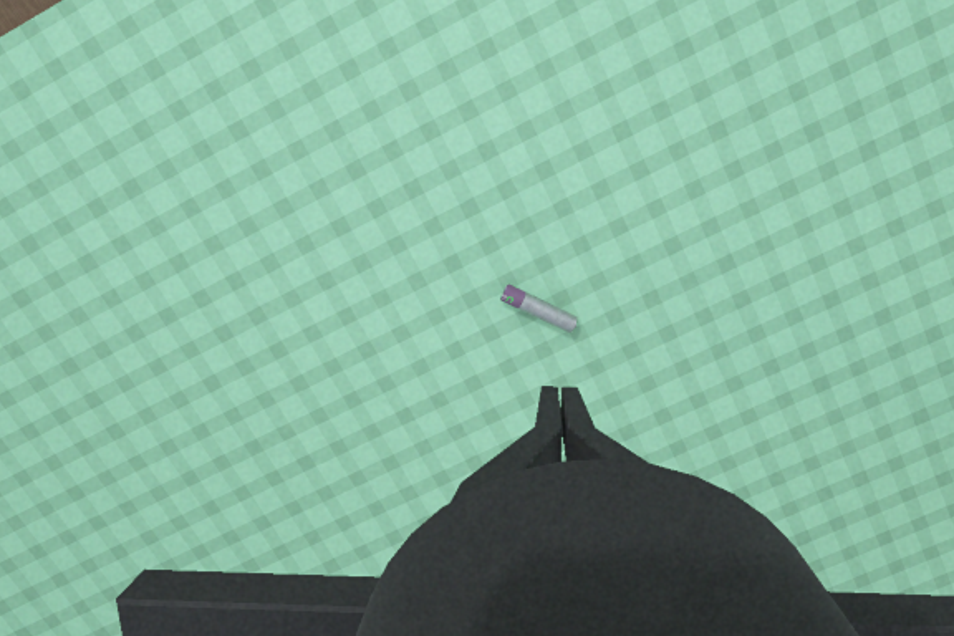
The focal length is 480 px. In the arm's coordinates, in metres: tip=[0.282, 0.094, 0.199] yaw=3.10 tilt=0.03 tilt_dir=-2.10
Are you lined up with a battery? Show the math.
Battery: at (539, 308)
Going straight down, the gripper lands at: (540, 292)
Error right in the image ≈ -0.001 m
Error up in the image ≈ -0.007 m
Image right, in the arm's axes = (cos(yaw), sin(yaw)) = (cos(3.10), sin(3.10)) = (-0.999, 0.042)
Image up, in the arm's axes = (-sin(yaw), cos(yaw)) = (-0.042, -0.999)
Move = error right × image right + error up × image up = -0.001 × (-0.999, 0.042) + (-0.007) × (-0.042, -0.999) = (0.001, 0.007) m
Target = tip + move = (0.282, 0.094) + (0.001, 0.007) = (0.283, 0.101) m
Distance to move = √(0.001² + 0.007²) = 0.007 m
Lined up (within 0.02 m)? 0.007 < 0.02, so yes
